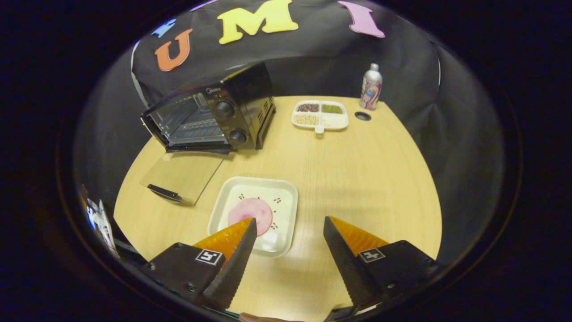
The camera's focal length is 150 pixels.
> I'd like the distance from the camera to the square white plate at 281,192. Answer in cm. Round it.
I'd say 26 centimetres.
> How much extra distance from the camera does the divided snack tray at 319,114 have compared with point 301,201? Answer in cm. Round it.
Approximately 14 centimetres.
> Determine whether point 198,89 is positioned farther from the camera than the tabletop at 362,116.
No.
> Determine whether the metal bottle at 371,87 or point 266,267 is closer to the camera.
The nearer one is point 266,267.
> closest to cam between point 172,147 and point 360,178?
The nearer one is point 360,178.
